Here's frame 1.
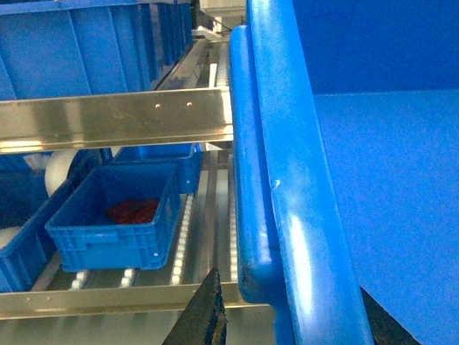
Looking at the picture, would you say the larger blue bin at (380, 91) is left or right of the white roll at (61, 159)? right
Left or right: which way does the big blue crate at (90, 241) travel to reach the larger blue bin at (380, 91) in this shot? right
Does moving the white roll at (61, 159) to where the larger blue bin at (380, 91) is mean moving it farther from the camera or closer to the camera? closer
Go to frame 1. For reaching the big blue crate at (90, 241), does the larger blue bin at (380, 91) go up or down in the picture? down
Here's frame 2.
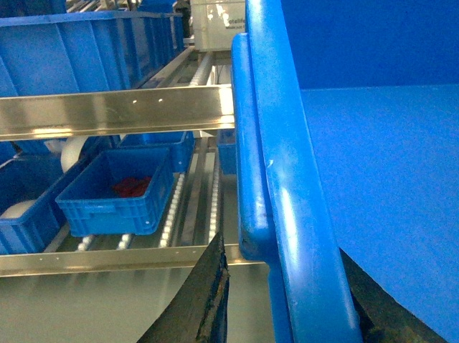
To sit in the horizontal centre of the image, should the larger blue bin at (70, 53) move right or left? right
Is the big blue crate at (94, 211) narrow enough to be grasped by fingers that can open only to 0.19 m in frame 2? nope
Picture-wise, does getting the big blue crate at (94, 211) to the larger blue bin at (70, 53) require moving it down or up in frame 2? up
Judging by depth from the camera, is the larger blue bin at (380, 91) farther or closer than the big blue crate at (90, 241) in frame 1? closer
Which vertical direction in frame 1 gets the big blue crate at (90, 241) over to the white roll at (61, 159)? up
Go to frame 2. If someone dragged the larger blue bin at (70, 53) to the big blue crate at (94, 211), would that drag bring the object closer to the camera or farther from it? farther
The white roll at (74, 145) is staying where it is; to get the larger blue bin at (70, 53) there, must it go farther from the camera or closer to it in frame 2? farther
